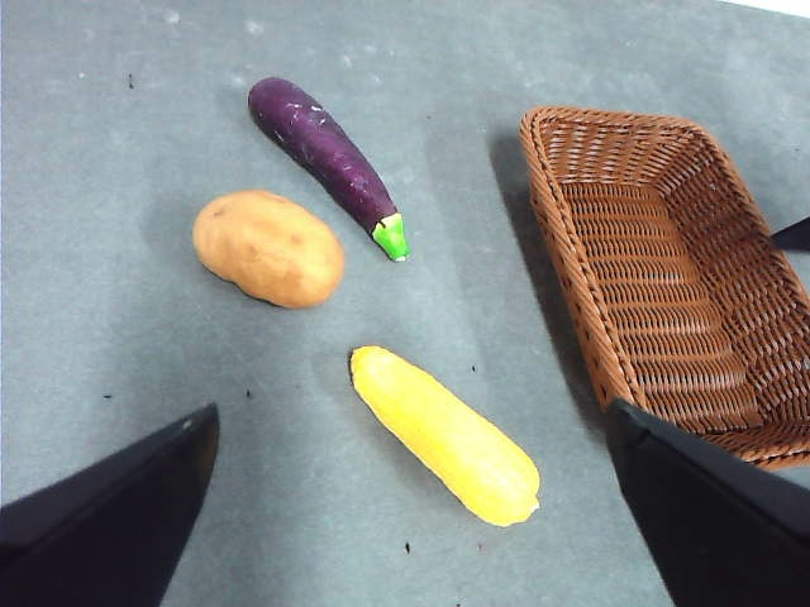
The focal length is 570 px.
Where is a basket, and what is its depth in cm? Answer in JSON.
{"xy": [690, 309], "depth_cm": 46.1}
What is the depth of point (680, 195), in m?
0.510
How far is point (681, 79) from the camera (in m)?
0.654
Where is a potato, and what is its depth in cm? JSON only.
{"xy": [260, 240], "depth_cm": 32.7}
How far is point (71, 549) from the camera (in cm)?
8.2
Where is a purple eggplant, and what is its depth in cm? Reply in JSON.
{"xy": [287, 114], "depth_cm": 40.7}
